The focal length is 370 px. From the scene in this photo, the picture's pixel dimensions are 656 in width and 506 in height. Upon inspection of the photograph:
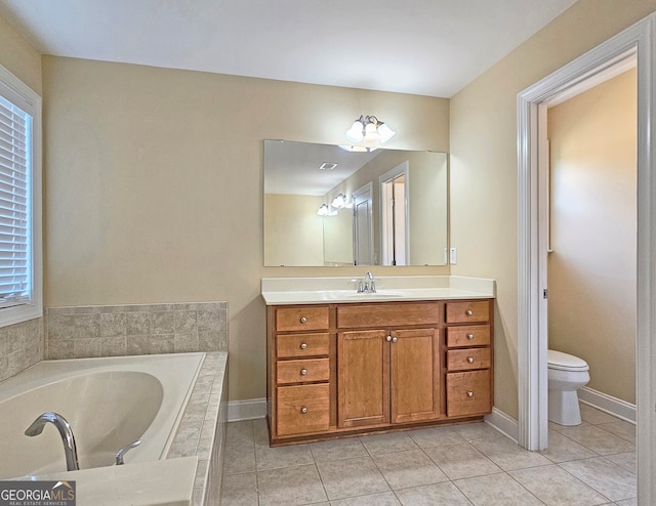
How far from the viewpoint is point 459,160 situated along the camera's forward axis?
112 inches

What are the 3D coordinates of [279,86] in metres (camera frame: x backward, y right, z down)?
(-2.64, -0.35, -1.19)

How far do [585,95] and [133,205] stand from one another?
3.39 meters

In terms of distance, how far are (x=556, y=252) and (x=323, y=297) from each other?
2.07 m

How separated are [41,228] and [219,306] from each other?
1.16 metres

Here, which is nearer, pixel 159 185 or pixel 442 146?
pixel 159 185

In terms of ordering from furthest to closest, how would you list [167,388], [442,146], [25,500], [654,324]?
[442,146] → [167,388] → [654,324] → [25,500]

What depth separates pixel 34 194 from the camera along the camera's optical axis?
7.13 ft

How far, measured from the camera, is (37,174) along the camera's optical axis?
2199mm

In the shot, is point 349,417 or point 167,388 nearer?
point 167,388

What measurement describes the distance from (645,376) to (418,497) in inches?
43.0

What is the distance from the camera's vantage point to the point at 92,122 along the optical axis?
7.71ft

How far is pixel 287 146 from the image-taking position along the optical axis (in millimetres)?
2656

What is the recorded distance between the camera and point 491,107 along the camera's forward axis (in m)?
2.47

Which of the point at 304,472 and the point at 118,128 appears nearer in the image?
the point at 304,472

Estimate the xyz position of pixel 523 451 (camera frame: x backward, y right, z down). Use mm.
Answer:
(-2109, 1114, 1132)

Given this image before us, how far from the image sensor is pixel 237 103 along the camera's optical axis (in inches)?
101

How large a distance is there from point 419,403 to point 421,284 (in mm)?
931

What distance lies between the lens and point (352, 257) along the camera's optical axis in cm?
281

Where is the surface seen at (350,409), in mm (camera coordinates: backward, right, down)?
(-2211, 132, 935)

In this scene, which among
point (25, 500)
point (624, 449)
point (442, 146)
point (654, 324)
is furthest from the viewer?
point (442, 146)

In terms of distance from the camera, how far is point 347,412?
2207 mm

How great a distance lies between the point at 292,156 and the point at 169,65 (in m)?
0.98
